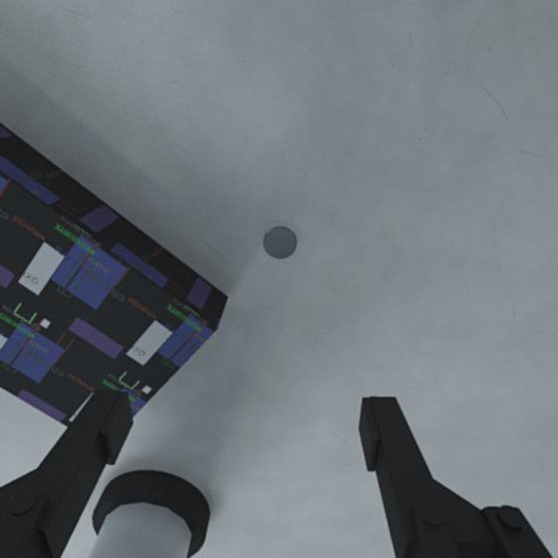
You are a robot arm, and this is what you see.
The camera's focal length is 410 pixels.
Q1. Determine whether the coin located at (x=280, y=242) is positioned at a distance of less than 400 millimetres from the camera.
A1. Yes.

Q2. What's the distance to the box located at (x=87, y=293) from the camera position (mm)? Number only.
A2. 210

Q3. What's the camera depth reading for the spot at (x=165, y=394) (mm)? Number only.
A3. 286

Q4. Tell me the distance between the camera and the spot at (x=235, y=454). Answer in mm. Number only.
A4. 308

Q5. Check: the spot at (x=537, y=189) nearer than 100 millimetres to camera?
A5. No.

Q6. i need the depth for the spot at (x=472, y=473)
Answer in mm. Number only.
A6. 306

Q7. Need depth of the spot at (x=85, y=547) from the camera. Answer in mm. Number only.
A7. 362

